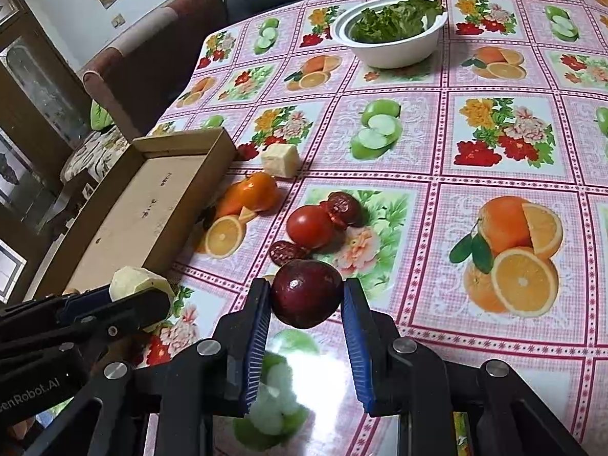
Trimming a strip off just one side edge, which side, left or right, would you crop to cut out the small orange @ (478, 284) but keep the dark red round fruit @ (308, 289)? right
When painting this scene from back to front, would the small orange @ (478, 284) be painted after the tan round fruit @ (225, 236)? yes
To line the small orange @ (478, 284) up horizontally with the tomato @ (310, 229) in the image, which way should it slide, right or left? left
